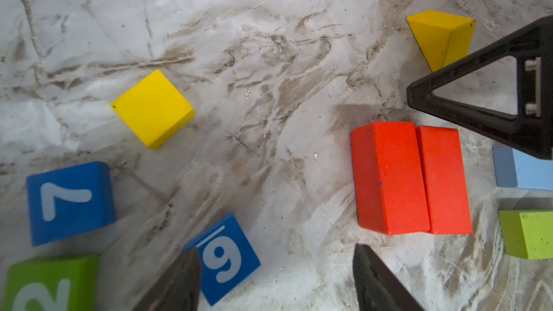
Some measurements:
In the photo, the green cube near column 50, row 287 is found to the left of the gripper.
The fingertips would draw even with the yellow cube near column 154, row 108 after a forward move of 6.4 centimetres.
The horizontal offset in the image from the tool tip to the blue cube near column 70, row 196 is 9.8 centimetres to the left.
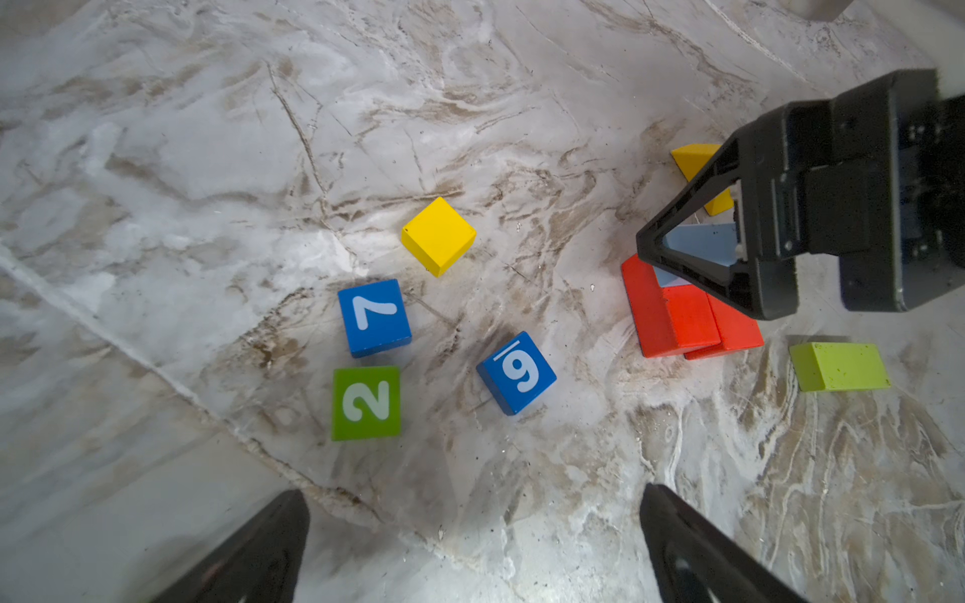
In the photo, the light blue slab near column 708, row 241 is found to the right of the gripper.
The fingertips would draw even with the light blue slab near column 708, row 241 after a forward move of 12.4 centimetres.
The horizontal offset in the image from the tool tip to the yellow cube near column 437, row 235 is 2.0 centimetres to the left.
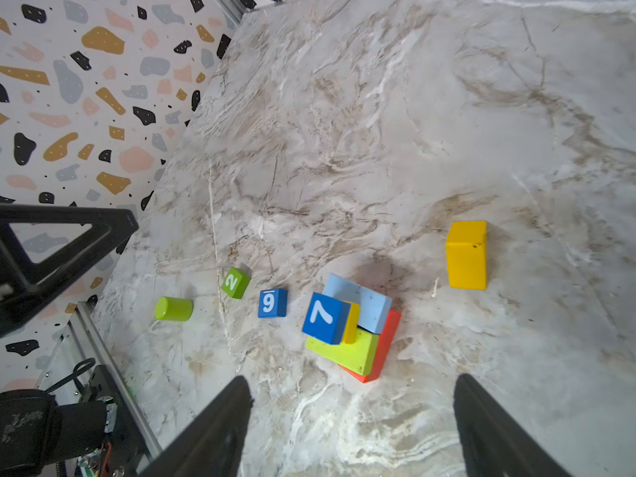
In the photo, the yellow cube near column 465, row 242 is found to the right of the gripper.
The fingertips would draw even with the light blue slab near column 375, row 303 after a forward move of 10.9 centimetres.
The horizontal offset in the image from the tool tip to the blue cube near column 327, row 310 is 1.7 centimetres to the left.
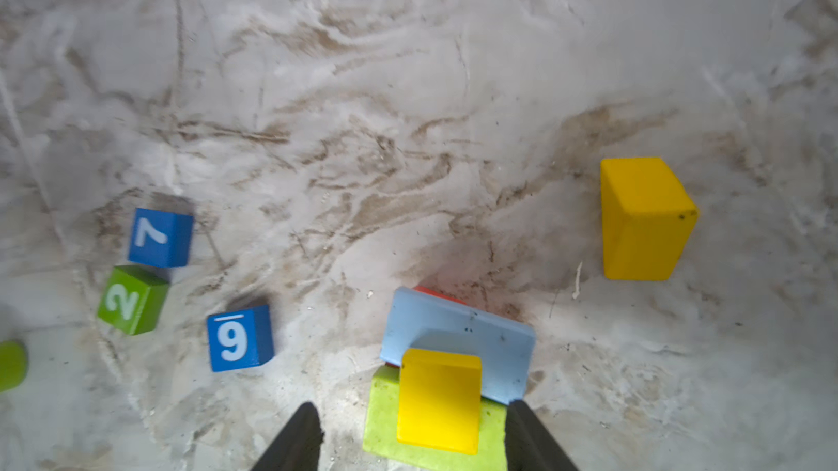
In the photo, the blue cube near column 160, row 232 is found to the left of the gripper.
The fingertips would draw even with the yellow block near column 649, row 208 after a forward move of 7.4 centimetres.
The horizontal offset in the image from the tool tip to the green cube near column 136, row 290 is 16.1 centimetres to the left.
